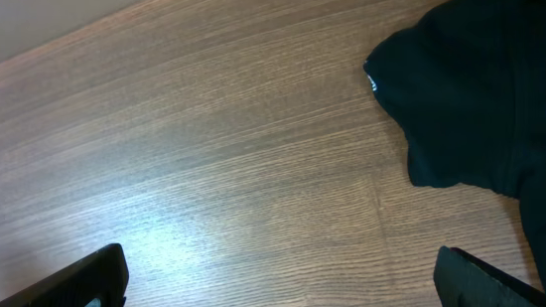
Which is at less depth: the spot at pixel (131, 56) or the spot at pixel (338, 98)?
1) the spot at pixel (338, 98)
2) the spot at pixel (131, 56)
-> 1)
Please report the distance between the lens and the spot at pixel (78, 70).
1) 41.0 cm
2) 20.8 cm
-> 1)
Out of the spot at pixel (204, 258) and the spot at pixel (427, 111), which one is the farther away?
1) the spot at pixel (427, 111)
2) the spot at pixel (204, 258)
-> 2)
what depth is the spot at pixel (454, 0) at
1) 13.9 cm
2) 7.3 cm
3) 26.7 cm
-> 3)
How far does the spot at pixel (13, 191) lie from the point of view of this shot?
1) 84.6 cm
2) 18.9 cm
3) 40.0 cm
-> 3)
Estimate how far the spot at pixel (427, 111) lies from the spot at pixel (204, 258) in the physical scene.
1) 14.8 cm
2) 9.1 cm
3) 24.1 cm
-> 3)
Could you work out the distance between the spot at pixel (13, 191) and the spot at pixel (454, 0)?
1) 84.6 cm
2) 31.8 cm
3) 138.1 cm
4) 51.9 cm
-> 4)
